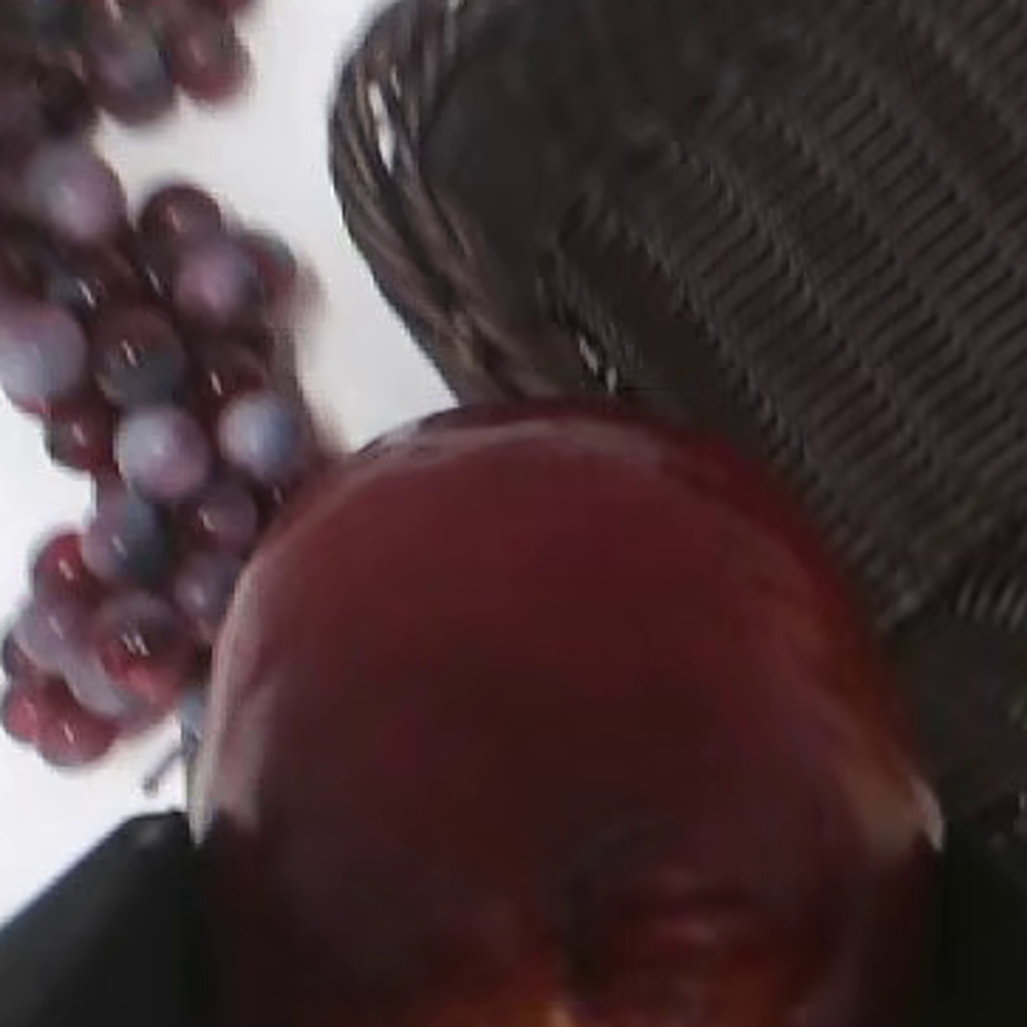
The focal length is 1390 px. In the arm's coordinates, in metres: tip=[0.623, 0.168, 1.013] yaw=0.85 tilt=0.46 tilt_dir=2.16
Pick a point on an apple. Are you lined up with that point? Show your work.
Apple: at (564, 850)
Where the gripper would land: (561, 914)
Gap right in the image ≈ -0.004 m
Gap up in the image ≈ 0.010 m
Image right, in the arm's axes = (cos(yaw), sin(yaw)) = (cos(0.85), sin(0.85)) = (0.660, 0.751)
Image up, in the arm's axes = (-sin(yaw), cos(yaw)) = (-0.751, 0.660)
Move = gap right × image right + gap up × image up = -0.004 × (0.660, 0.751) + 0.010 × (-0.751, 0.660) = (-0.010, 0.004) m
Goal = tip + move = (0.623, 0.168) + (-0.010, 0.004) = (0.613, 0.172) m
Distance to move = √((-0.010)² + 0.004²) = 0.011 m
Lined up (within 0.02 m)? 0.011 < 0.02, so yes
